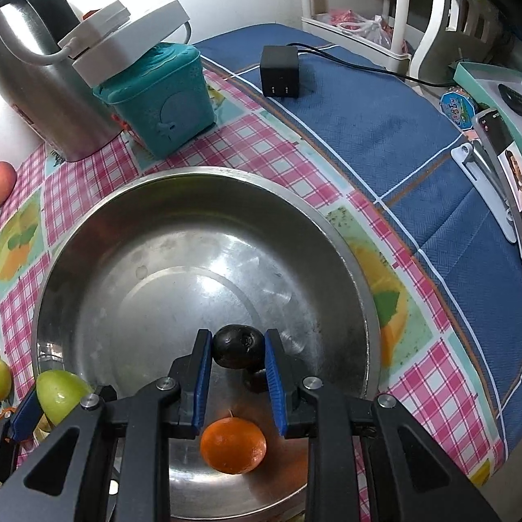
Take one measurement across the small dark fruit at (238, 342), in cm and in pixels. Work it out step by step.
True size ~ 2.3 cm
Edge pixels: (236, 370), (240, 324)
Size in the image = sqrt((240 - 236)**2 + (370 - 324)**2) = 46 px
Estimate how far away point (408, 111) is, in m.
0.18
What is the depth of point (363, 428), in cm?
6.1
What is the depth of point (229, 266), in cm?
16.6
